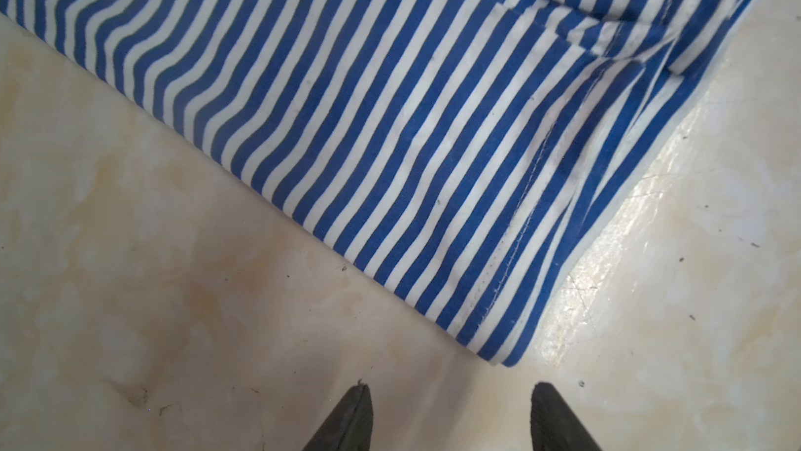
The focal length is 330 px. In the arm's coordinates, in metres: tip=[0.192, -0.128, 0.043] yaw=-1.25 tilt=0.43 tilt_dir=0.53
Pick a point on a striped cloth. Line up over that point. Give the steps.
Striped cloth: at (440, 92)
Going straight down, the gripper lands at: (451, 351)
Error right in the picture ≈ -0.003 m
Error up in the picture ≈ 0.095 m
Picture right, in the arm's axes = (cos(yaw), sin(yaw)) = (cos(-1.25), sin(-1.25)) = (0.315, -0.949)
Picture up, in the arm's axes = (-sin(yaw), cos(yaw)) = (0.949, 0.315)
Move = error right × picture right + error up × picture up = -0.003 × (0.315, -0.949) + 0.095 × (0.949, 0.315) = (0.089, 0.033) m
Target = tip + move = (0.192, -0.128) + (0.089, 0.033) = (0.281, -0.095) m
Distance to move = √(0.089² + 0.033²) = 0.095 m
Lined up before moving (within 0.02 m)? 0.095 ≥ 0.02, so no
